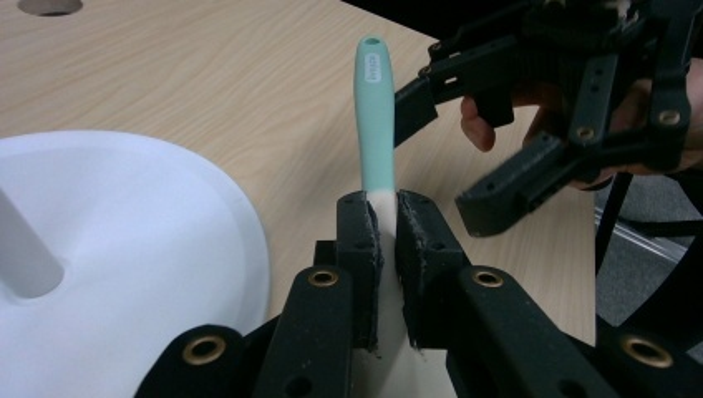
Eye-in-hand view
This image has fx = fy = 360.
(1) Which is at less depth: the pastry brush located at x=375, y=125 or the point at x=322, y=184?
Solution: pastry brush located at x=375, y=125
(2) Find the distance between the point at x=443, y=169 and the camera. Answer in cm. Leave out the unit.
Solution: 28.7
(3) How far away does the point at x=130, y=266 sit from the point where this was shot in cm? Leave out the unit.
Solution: 17.8
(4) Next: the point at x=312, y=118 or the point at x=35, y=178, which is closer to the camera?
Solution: point at x=35, y=178
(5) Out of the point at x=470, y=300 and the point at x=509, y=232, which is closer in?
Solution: point at x=470, y=300
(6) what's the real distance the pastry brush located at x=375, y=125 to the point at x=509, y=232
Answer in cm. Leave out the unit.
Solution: 17.7
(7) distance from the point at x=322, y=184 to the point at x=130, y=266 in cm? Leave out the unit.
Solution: 12.4
